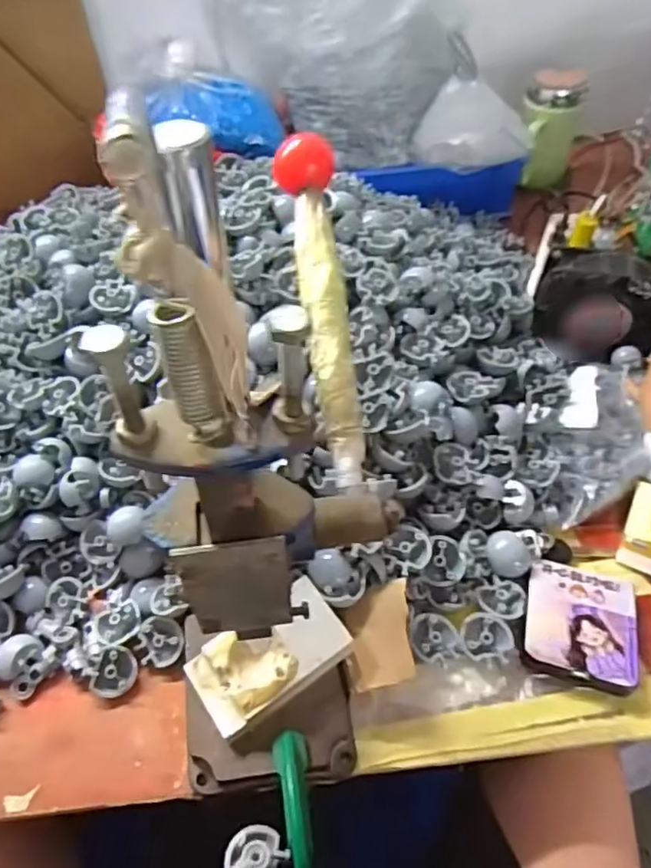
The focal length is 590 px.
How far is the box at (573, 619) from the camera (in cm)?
44.3
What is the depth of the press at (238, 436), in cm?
33.3
